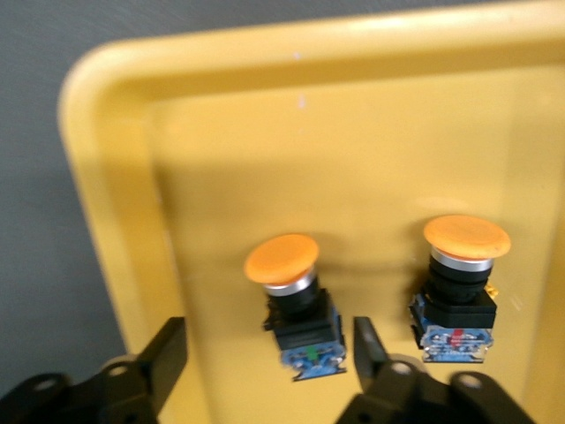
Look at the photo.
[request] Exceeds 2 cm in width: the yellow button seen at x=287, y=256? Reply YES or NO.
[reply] YES
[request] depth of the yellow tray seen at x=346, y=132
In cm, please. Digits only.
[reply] 17.6
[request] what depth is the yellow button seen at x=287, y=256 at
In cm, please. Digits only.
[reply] 17.7
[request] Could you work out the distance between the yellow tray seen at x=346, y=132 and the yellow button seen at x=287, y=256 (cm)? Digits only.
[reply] 7.1
